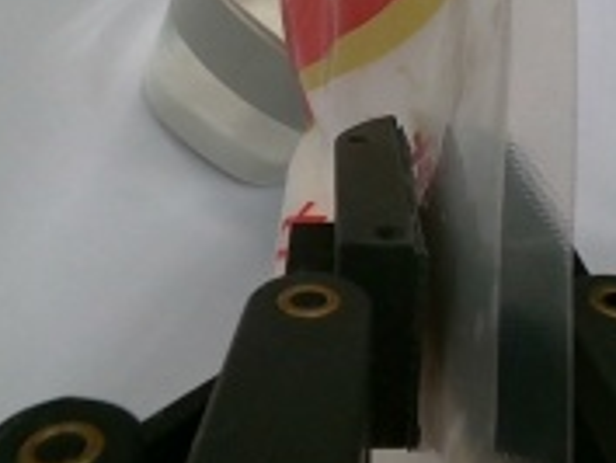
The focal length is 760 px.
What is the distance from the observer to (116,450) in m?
0.063

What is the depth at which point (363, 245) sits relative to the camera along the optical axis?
3.32 inches

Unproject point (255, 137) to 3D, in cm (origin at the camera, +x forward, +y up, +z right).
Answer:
(25.6, 3.2, -1.7)

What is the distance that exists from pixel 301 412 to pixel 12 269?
8.89 inches

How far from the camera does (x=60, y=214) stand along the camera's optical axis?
0.275m

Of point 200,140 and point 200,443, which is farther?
point 200,140

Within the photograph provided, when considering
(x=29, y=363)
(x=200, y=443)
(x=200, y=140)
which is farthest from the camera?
(x=200, y=140)

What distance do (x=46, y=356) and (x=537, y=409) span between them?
224 millimetres

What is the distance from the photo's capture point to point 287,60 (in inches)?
7.96

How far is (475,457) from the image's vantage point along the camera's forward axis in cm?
7.5

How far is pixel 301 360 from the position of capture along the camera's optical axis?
0.228ft

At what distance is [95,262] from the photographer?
27.5 centimetres

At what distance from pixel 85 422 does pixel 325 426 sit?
2.0cm

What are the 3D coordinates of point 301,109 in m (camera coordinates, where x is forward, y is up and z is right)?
(0.222, 0.036, -0.002)

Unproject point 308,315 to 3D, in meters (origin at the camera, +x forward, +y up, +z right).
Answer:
(0.076, -0.008, 0.000)

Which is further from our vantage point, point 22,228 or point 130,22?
point 130,22

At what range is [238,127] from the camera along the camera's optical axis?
0.837 ft

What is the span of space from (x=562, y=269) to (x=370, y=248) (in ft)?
0.076

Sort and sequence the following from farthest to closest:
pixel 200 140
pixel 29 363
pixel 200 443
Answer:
pixel 200 140 → pixel 29 363 → pixel 200 443

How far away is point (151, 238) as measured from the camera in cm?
28.3

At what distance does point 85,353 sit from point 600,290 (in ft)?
0.725
